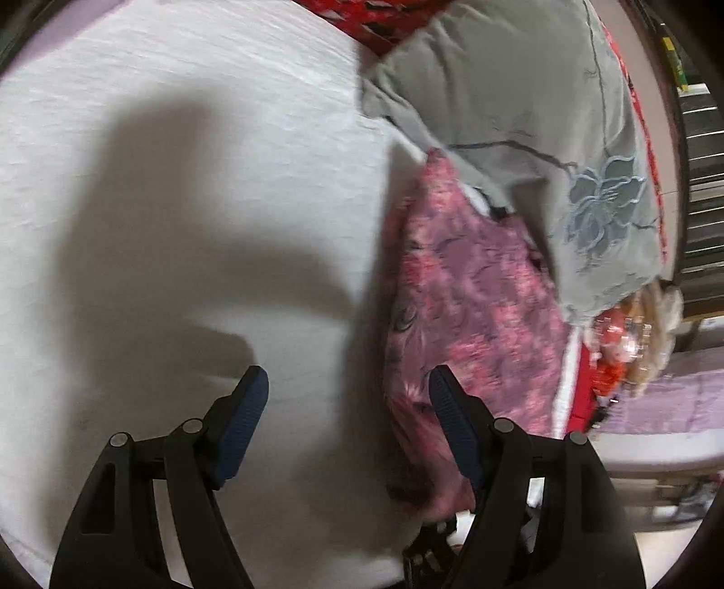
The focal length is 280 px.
Q1. Find the depth of the white bed sheet near [180, 181]. [millimeters] Answer in a sentence.
A1. In this image, the depth of the white bed sheet near [180, 181] is roughly 100 mm.

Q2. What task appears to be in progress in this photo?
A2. The grippers appear to be handling a piece of floral cloth, possibly to fold or move it.

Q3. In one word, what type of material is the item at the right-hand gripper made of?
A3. Fabric

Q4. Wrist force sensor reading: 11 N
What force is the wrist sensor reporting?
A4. The wrist force sensor is reporting 11 N.

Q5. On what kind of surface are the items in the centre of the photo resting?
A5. A bed with a white sheet

